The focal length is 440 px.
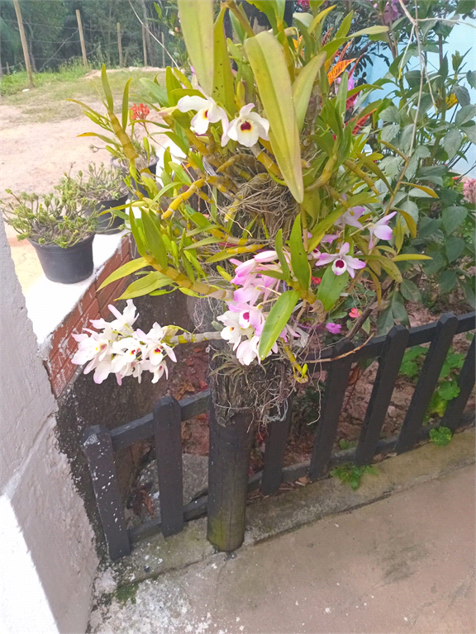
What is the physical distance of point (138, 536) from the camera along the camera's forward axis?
1.46 m

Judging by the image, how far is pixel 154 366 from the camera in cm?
83

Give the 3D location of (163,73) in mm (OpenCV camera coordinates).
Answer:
(-270, -879, 1605)

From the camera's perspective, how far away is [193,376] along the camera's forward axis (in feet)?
7.51

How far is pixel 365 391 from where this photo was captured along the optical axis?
2.14m

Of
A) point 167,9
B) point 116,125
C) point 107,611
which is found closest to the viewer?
point 116,125

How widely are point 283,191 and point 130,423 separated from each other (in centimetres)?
82

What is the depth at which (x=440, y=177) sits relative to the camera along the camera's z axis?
1.22 m

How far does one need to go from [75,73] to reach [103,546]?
148 centimetres

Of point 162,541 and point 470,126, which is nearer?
point 470,126

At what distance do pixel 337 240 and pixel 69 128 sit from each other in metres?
1.39

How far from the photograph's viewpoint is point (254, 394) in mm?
1078

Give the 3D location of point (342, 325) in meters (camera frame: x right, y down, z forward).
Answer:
(0.51, 0.04, 2.17)

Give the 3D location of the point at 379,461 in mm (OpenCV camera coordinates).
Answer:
(577, 590, 1808)

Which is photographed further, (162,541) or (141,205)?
(162,541)

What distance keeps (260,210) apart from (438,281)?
1021mm

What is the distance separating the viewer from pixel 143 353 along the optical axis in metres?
0.80

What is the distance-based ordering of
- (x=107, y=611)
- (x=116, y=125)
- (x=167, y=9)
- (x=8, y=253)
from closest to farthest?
(x=116, y=125), (x=8, y=253), (x=107, y=611), (x=167, y=9)

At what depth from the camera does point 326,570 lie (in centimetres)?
148

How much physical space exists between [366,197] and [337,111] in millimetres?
136

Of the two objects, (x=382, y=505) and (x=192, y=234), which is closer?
(x=192, y=234)

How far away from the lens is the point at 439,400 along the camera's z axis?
1.92 meters

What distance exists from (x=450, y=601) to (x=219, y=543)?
2.50 ft
